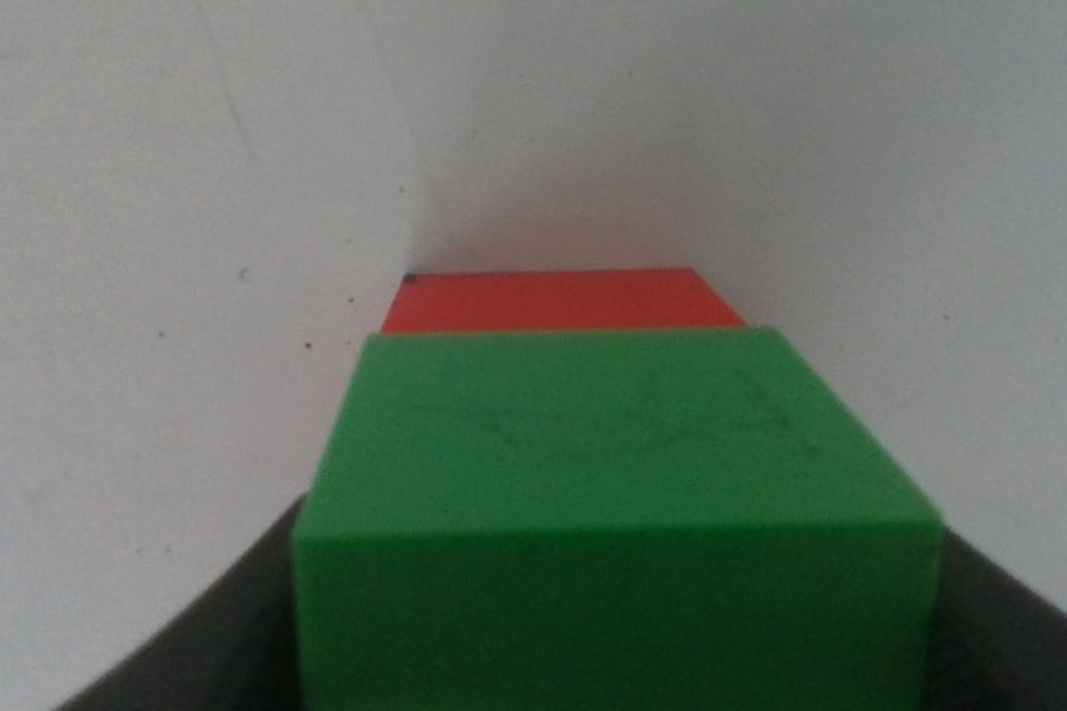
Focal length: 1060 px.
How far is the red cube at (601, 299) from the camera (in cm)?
17.3
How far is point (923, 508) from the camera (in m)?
0.097
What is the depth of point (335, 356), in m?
0.181
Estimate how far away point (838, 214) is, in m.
0.182
